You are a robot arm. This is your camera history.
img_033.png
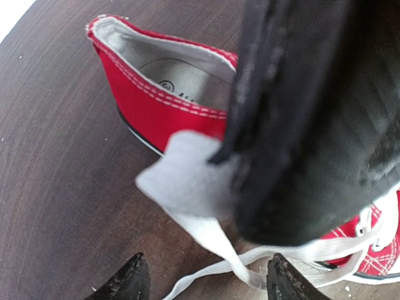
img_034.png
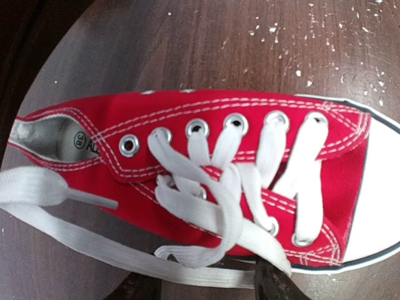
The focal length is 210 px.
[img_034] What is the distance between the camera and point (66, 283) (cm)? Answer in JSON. {"answer_cm": 16.0}
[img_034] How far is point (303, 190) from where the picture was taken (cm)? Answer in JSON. {"answer_cm": 7.2}
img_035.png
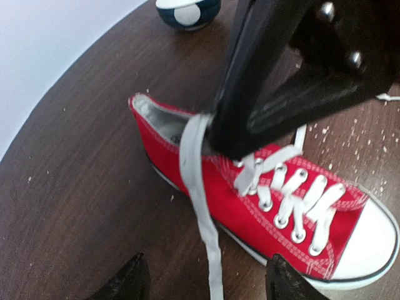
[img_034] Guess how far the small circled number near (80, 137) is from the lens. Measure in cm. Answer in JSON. {"answer_cm": 9.4}
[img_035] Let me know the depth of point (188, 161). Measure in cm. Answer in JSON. {"answer_cm": 7.7}
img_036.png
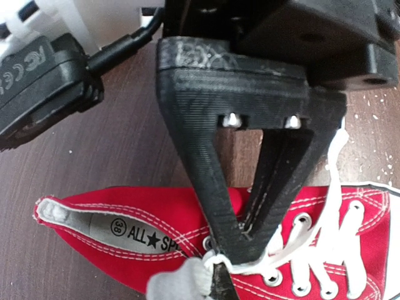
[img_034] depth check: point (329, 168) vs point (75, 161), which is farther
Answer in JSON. {"answer": "point (75, 161)"}
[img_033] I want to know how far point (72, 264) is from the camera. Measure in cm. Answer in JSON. {"answer_cm": 13.3}
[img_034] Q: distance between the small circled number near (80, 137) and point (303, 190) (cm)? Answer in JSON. {"answer_cm": 10.5}
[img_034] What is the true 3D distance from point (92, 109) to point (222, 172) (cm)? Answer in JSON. {"answer_cm": 6.8}
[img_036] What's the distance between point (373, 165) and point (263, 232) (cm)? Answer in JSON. {"answer_cm": 12.6}
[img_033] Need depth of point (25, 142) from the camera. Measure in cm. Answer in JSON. {"answer_cm": 16.1}
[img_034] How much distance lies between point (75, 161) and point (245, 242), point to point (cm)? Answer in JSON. {"answer_cm": 8.8}
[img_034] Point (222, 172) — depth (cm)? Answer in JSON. {"answer_cm": 7.7}
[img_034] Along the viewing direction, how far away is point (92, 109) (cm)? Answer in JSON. {"answer_cm": 9.0}
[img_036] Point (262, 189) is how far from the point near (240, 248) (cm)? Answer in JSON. {"answer_cm": 2.7}
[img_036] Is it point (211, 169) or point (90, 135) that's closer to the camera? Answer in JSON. {"answer": "point (211, 169)"}
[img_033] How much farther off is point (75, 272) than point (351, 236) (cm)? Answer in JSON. {"answer_cm": 5.4}
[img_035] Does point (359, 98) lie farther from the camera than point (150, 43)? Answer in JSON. {"answer": false}
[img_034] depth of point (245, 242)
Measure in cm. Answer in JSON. {"answer_cm": 7.2}
